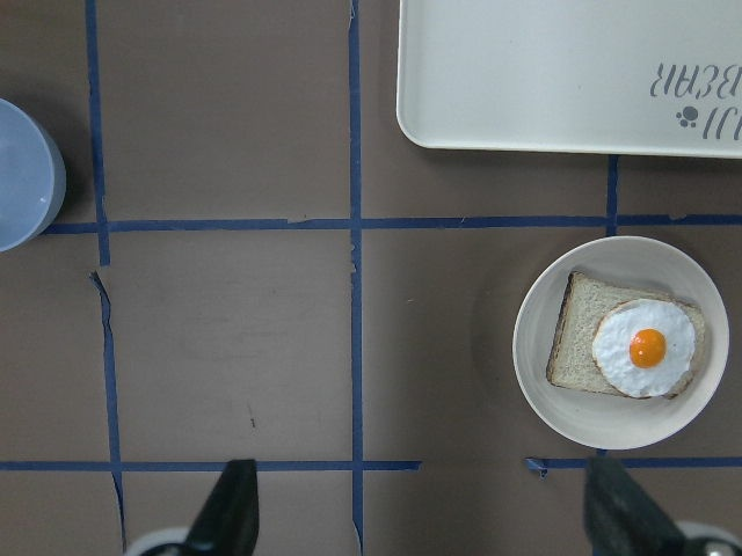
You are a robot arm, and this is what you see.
What distance is the fried egg from the camera at?
1: 39 in
2: 19 in
2
How far must the arm move sideways so the gripper is aligned with the fried egg?
1: right 9 in
2: left 9 in
1
